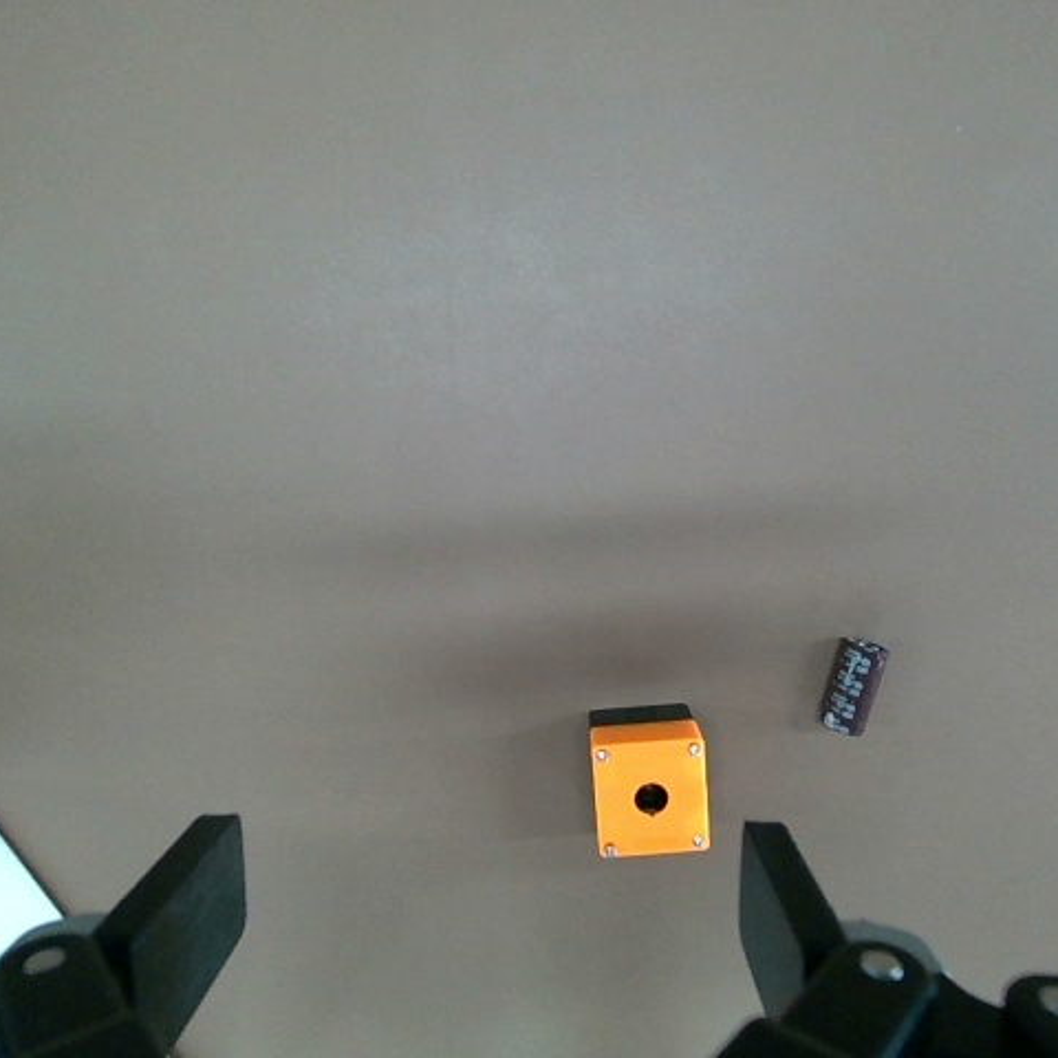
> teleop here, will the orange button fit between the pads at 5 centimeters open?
No
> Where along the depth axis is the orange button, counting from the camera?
About 54.5 centimeters.
